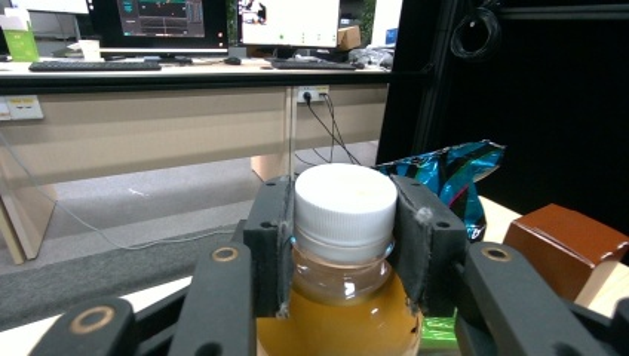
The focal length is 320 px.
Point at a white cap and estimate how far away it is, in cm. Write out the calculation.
Position in the image: (346, 195)
Endpoints: (295, 212), (393, 212)
Span in the image = 393 − 295 = 98 px
Actual span ≈ 2.5 cm
Depth = focal length × actual span / span in the image = 320 × 2.5 / 98 = 8.2 cm
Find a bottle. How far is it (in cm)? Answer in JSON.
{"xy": [352, 318], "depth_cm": 8.0}
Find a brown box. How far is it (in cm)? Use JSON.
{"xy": [570, 246], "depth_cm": 18.8}
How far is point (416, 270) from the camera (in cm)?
7.8
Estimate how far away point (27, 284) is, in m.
1.20
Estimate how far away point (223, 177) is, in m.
2.13
